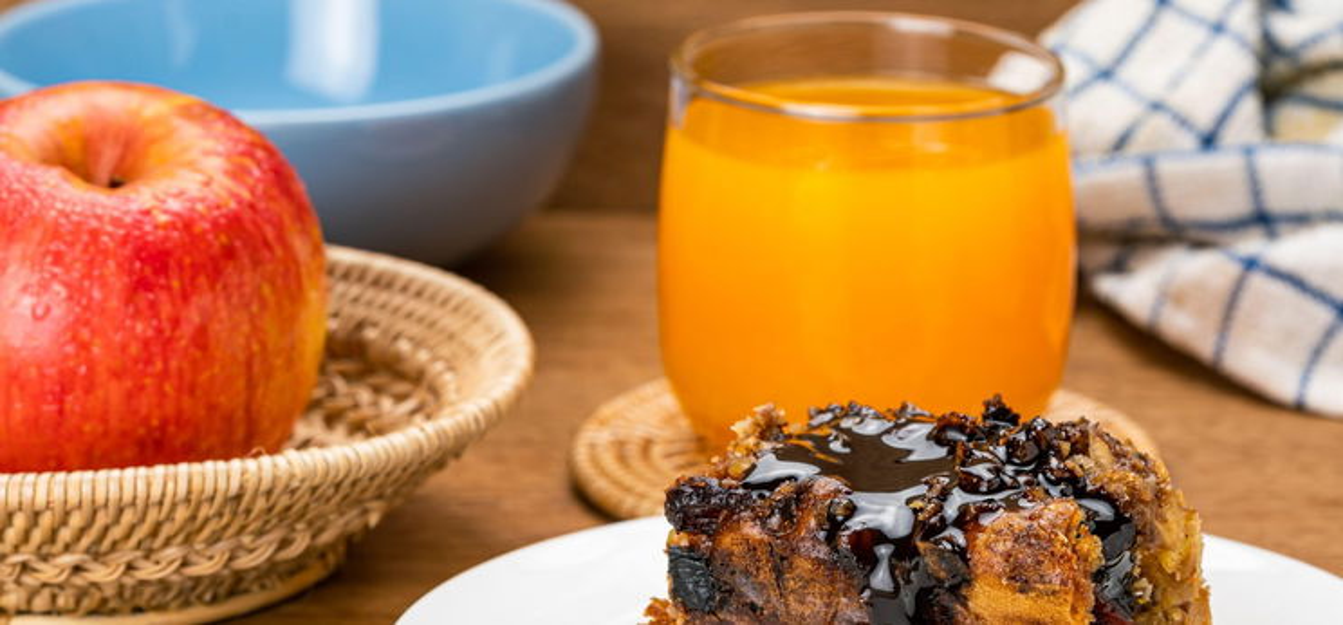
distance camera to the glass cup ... 495 millimeters
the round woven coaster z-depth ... 537 millimeters
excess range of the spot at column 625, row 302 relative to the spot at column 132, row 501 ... 193 millimeters
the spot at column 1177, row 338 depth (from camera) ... 603 millimeters
